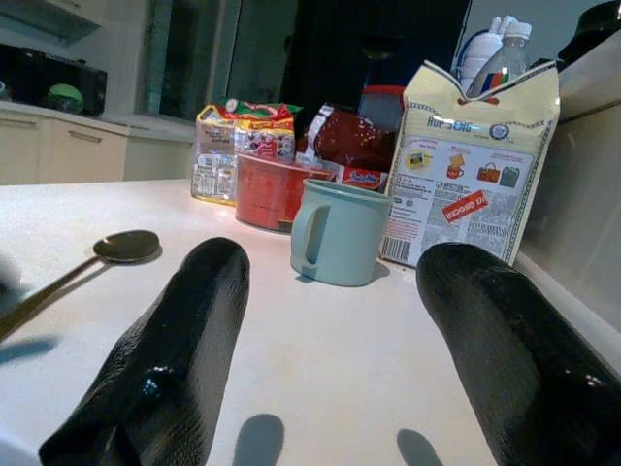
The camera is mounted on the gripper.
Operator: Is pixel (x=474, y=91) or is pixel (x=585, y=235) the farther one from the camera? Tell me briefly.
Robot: Probably pixel (x=474, y=91).
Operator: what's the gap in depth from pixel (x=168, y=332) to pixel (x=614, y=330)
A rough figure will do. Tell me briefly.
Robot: Roughly 20 cm.
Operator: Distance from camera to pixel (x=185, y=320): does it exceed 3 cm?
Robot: Yes
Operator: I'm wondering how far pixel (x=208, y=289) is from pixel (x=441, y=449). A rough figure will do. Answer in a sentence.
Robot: I get 14 cm.
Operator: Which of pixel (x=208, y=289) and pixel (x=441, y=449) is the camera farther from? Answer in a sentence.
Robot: It's pixel (x=441, y=449).
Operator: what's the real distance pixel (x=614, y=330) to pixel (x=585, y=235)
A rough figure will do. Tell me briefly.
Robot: 11 cm
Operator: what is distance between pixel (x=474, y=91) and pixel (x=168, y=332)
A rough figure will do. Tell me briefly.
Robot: Approximately 50 cm.
